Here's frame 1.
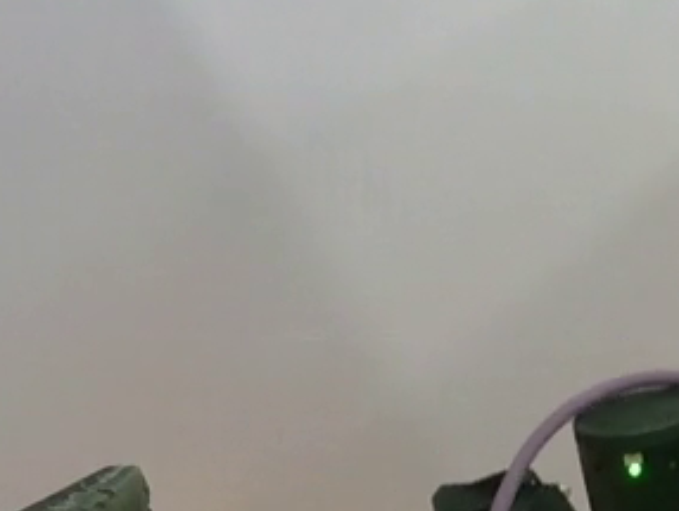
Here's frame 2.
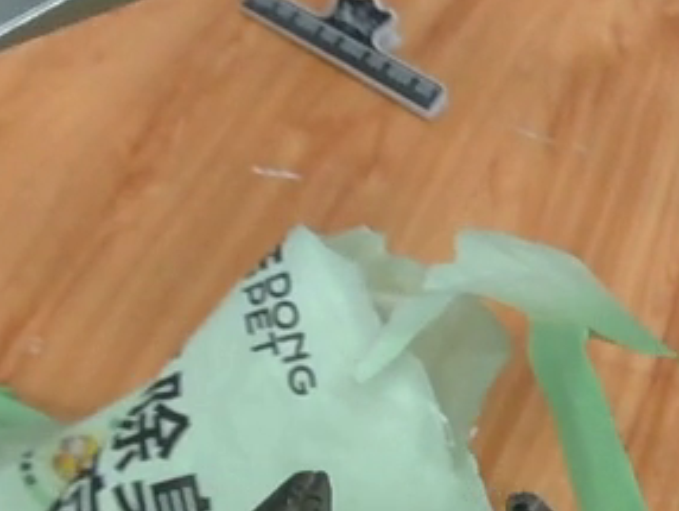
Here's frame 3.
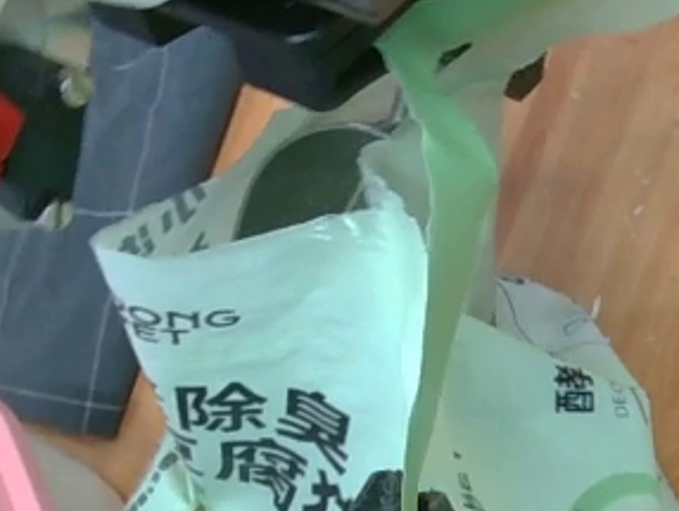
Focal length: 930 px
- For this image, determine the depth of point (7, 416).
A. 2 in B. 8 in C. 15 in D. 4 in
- C. 15 in
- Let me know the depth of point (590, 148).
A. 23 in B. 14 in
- B. 14 in
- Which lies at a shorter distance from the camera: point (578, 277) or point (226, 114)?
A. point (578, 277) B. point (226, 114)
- A. point (578, 277)
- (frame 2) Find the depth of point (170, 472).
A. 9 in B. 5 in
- A. 9 in
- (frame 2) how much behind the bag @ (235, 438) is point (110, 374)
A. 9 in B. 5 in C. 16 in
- A. 9 in
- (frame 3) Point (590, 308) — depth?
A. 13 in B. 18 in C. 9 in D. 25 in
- A. 13 in
